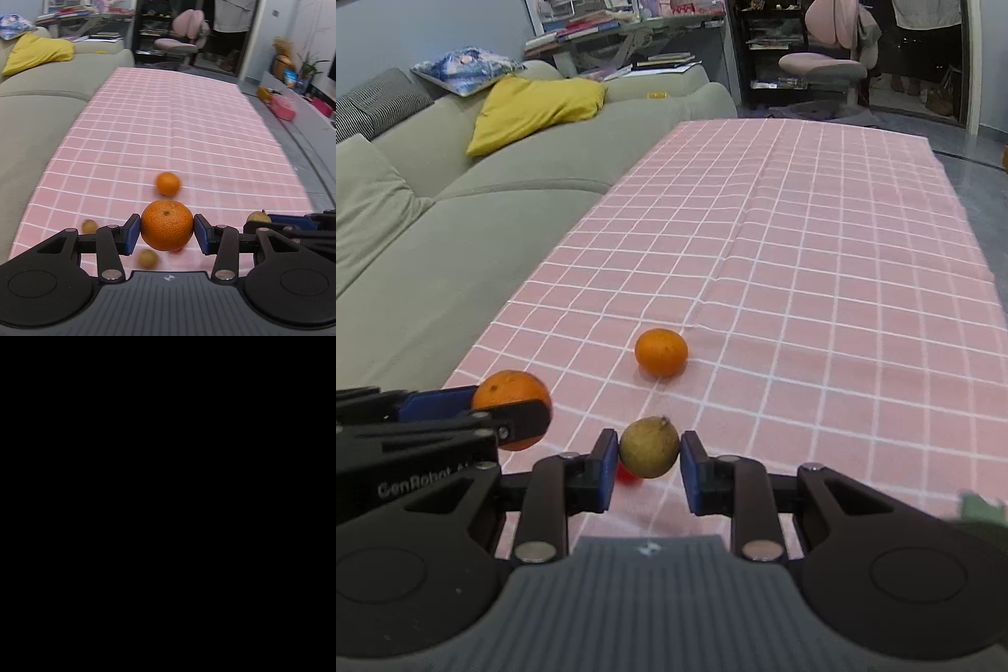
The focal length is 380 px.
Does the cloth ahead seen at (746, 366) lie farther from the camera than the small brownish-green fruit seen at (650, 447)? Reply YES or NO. YES.
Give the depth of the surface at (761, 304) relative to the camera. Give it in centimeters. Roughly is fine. 38 centimeters.
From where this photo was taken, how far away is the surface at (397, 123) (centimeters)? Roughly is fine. 87 centimeters.
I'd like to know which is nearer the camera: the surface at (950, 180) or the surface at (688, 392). The surface at (688, 392).
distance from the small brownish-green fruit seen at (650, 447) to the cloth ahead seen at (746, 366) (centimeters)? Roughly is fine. 21 centimeters.
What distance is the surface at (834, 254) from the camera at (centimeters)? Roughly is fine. 42 centimeters.
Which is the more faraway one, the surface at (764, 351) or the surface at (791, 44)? The surface at (791, 44).
